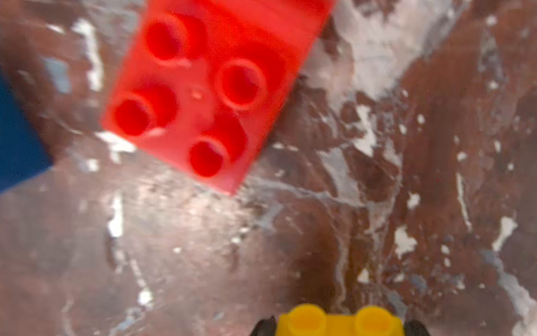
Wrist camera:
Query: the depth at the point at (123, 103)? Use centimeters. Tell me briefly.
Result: 7.8 centimeters, roughly.
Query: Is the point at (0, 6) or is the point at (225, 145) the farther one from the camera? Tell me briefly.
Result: I'd go with the point at (0, 6).
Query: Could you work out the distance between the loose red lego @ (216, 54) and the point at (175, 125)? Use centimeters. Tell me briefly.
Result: My estimate is 1.7 centimeters.
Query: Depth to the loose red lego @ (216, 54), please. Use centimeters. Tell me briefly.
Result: Roughly 7.5 centimeters.
